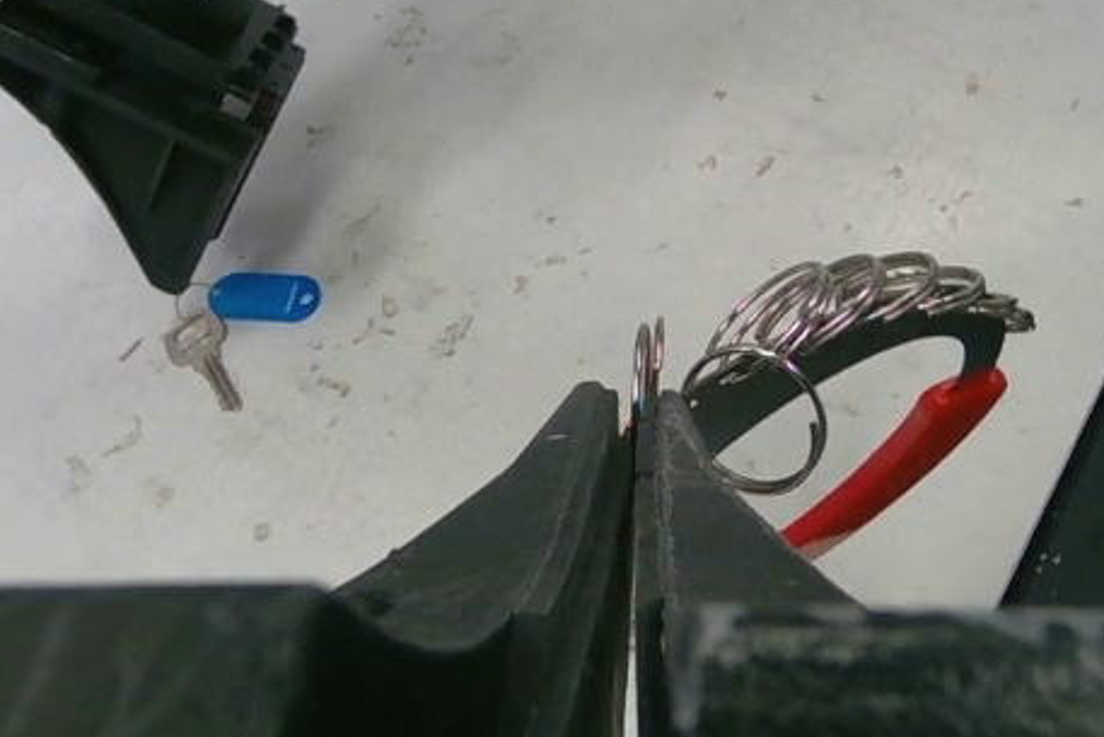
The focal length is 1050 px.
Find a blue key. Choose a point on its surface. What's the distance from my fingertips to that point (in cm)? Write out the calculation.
Where the fingertips would meet: pixel (632, 407), depth ≈ 14.9 cm
Blue key: pixel (271, 298), depth ≈ 43.5 cm
Ahead = object depth - fingertip depth = 43.5 - 14.9 = 28.6 cm
Right of the fingertips ≈ -16.0 cm
Down from the fingertips ≈ -1.3 cm
Distance = √(ahead² + right² + down²) = √(28.6² + (-16.0)² + (-1.3)²) = 32.8 cm
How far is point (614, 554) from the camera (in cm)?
11.2
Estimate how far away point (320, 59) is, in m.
0.507
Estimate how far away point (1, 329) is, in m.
0.449
